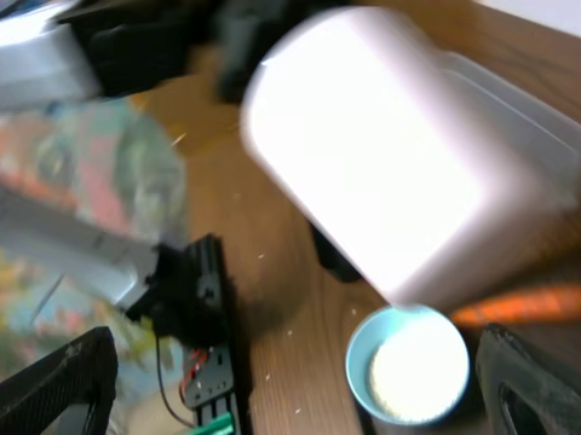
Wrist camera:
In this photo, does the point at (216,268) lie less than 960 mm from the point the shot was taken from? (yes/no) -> Yes
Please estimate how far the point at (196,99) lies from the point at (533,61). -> About 706 mm apart.
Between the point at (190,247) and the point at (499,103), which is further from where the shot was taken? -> The point at (190,247).
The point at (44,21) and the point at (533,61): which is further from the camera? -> I think the point at (533,61).
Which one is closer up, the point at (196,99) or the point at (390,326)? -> That would be the point at (390,326).
